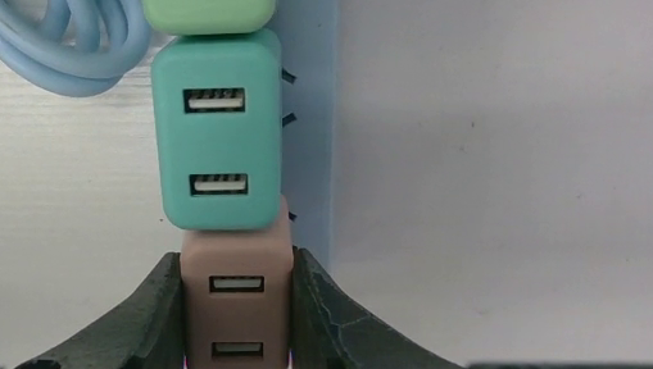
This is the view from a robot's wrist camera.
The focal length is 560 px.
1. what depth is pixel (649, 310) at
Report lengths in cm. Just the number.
23.2
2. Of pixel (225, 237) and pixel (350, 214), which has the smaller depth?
pixel (225, 237)
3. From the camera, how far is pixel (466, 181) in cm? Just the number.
20.4
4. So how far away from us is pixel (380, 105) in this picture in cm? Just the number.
19.1
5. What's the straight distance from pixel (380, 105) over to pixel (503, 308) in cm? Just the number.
9.6
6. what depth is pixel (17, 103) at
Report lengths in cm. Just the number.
17.8
